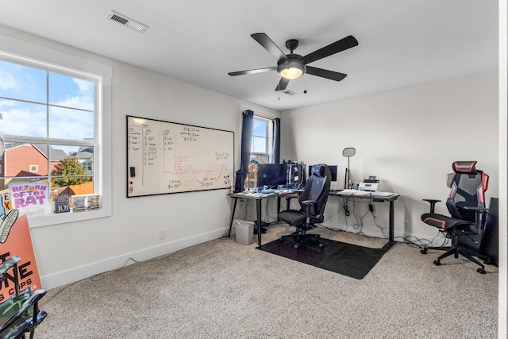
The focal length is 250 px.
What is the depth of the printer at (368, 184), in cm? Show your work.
Edge pixels: (358, 184), (379, 184)
Actual size ≈ 33.5 cm
Size in the image = 379 − 358 = 21 px
Distance from the camera = focal length × actual size ÷ size in the image = 250 × 33.5 ÷ 21 = 398.8 cm
